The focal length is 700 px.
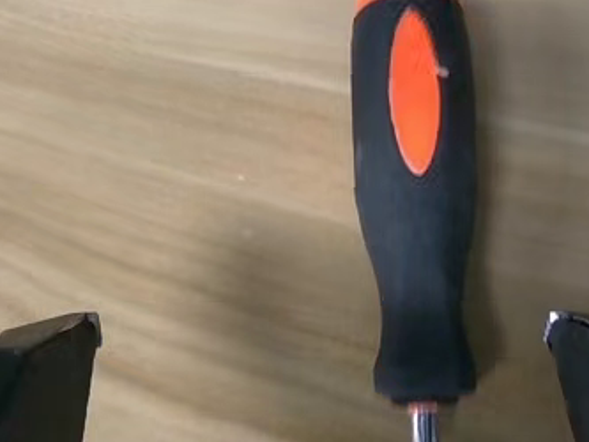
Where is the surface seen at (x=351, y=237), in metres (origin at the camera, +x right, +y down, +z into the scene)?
(0.012, 0.004, 0.148)

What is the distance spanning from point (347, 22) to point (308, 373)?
3.22 inches

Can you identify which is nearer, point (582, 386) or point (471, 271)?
point (582, 386)

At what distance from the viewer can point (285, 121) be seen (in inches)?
6.24

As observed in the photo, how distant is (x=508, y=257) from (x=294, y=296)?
0.04m

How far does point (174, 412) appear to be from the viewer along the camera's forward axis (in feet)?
0.45

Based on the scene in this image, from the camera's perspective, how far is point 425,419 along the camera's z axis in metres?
0.12

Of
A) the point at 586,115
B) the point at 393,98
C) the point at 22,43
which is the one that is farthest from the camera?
the point at 22,43

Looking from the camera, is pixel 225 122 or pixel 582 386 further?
pixel 225 122

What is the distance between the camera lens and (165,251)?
151 millimetres

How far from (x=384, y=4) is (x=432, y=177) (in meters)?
0.04

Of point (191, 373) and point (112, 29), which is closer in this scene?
point (191, 373)

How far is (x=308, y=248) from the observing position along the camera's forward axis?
148 millimetres

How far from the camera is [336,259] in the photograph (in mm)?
146

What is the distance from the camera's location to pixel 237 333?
5.63 inches

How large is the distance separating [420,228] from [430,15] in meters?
0.04

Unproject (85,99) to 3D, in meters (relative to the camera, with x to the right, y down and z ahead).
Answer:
(-0.050, -0.029, 0.166)

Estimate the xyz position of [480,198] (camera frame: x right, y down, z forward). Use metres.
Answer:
(0.039, -0.004, 0.149)

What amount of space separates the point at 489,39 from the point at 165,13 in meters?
0.08

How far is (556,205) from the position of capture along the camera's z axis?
5.77 inches

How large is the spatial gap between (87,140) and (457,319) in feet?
0.31

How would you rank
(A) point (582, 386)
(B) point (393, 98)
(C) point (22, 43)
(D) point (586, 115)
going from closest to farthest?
(A) point (582, 386) → (B) point (393, 98) → (D) point (586, 115) → (C) point (22, 43)

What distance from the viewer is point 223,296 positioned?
0.15 meters
